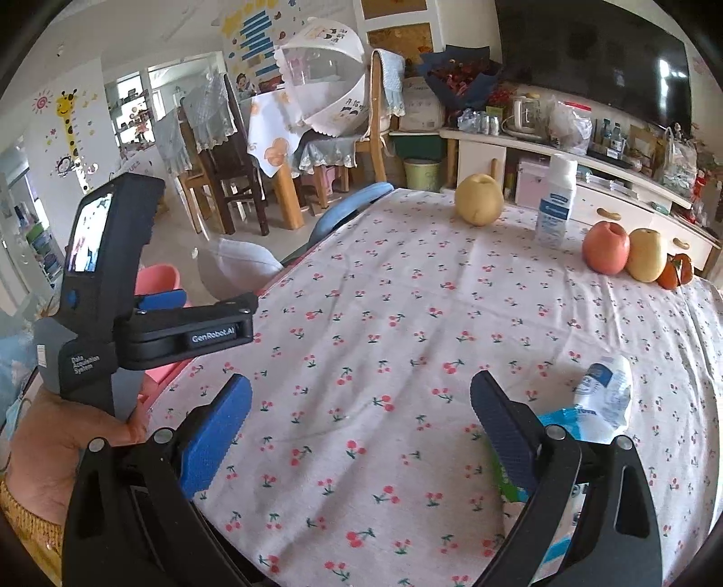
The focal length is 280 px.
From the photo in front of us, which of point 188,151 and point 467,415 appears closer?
point 467,415

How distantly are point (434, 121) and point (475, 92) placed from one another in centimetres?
30.5

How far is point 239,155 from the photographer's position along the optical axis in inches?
45.35

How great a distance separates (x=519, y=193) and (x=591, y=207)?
0.390 m

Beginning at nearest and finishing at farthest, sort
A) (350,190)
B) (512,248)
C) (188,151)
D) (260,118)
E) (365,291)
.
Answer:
(365,291) → (512,248) → (260,118) → (188,151) → (350,190)

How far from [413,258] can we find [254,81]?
2.538 m

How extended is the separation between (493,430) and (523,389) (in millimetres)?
141

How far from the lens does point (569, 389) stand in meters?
0.183

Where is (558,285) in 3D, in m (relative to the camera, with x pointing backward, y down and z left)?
(-0.279, -0.017, -0.237)

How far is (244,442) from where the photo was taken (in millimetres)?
188

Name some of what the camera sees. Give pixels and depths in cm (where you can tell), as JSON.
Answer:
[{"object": "crumpled white-and-blue packet", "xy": [606, 398]}, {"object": "pear", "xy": [479, 199], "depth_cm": 36.2}, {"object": "white bottle", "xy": [554, 203], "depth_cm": 29.6}]

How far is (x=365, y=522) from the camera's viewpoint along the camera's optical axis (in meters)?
0.138

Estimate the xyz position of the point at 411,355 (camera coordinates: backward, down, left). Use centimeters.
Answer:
(-23.9, 5.0, -4.2)

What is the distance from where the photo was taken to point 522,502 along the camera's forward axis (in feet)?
0.377

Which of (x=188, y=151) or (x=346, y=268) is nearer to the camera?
(x=346, y=268)

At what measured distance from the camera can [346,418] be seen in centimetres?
20.0

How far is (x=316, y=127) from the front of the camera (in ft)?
3.708

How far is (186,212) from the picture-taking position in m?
2.290
